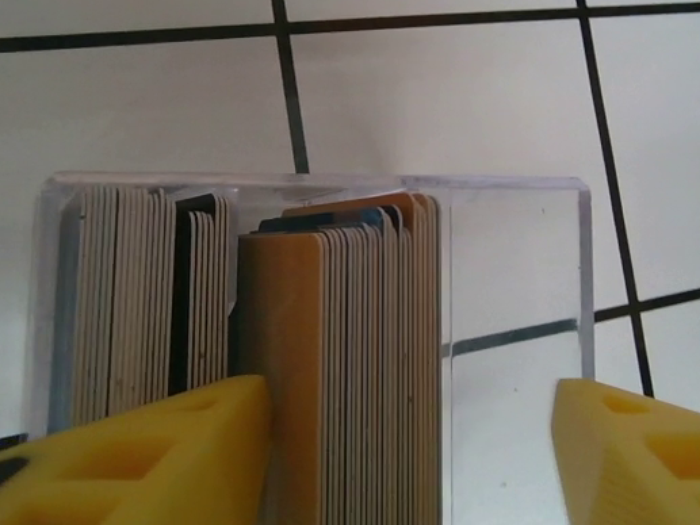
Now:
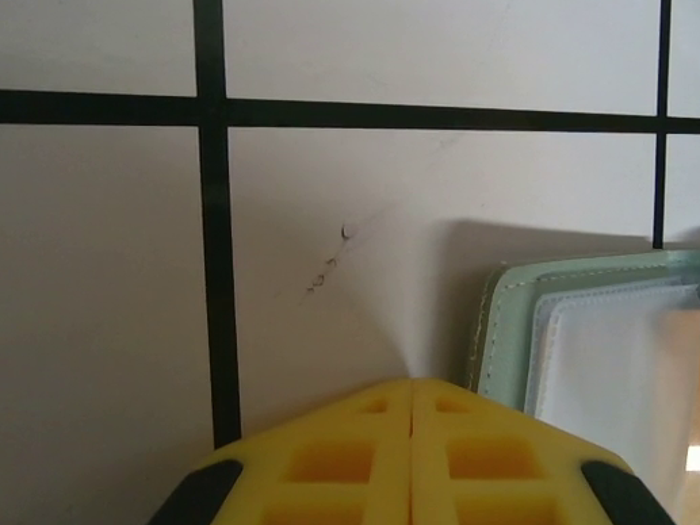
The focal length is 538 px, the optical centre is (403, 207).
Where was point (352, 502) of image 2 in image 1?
on the gripper
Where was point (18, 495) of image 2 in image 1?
out of view
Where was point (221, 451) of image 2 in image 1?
on the gripper
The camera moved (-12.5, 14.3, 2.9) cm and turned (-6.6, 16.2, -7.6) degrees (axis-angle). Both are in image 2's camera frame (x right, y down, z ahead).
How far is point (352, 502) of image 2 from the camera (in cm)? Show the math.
In image 1: it moves with the camera, so can't triangulate
Depth ≈ 5.8 cm
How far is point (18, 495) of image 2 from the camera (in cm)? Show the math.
In image 1: out of view, so can't triangulate
Depth ≈ 6.6 cm
